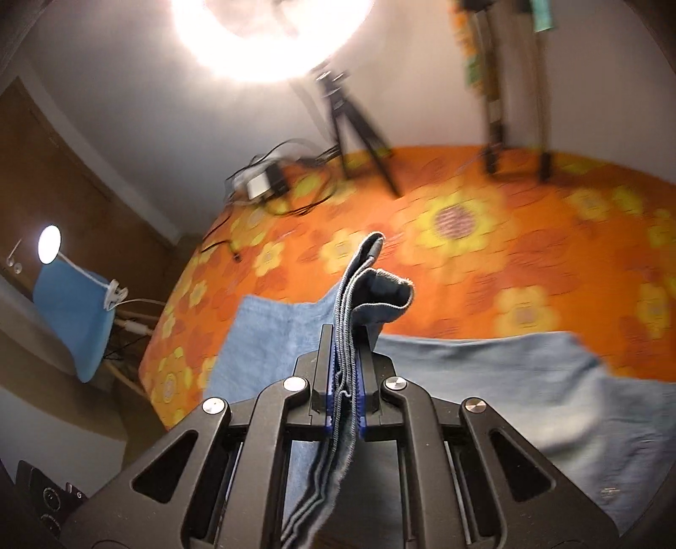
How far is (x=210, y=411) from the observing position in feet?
0.204

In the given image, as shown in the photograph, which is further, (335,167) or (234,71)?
(335,167)

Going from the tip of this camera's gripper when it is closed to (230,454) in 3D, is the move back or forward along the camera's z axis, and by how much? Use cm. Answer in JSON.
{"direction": "back", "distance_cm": 7.1}

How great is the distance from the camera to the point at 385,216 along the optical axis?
0.370 meters

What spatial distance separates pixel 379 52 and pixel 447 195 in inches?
10.13

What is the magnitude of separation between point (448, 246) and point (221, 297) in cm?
39.2

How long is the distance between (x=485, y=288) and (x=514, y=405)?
5.19 inches

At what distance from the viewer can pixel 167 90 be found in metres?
0.380

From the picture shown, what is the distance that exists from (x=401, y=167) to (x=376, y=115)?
11.0cm

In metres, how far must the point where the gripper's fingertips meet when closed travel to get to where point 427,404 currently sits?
0.067

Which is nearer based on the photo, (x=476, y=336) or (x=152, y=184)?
(x=476, y=336)

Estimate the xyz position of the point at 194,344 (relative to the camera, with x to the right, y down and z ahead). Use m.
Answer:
(-0.269, 0.138, 0.415)

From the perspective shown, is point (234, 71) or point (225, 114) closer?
point (234, 71)

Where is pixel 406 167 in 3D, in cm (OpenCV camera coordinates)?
(11.9, -17.9, 41.0)

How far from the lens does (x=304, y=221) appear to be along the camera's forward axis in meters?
0.449

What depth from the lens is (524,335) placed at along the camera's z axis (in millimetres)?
189

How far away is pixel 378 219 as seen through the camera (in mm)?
374

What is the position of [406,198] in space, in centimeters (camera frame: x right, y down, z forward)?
(10.4, -11.0, 37.2)

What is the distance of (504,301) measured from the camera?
9.18 inches

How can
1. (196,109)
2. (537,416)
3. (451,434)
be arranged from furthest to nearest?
(196,109) > (537,416) > (451,434)

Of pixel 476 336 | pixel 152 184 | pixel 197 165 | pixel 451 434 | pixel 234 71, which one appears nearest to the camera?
pixel 451 434

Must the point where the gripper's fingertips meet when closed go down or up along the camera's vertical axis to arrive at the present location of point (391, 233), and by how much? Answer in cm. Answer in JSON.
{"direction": "up", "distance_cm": 8.9}

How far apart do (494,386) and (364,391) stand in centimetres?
18.2

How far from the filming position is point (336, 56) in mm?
321

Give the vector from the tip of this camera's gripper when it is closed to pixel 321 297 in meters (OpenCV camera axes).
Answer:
(-0.023, -0.002, 0.214)

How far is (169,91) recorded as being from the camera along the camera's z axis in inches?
14.97

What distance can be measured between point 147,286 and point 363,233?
1.624 m
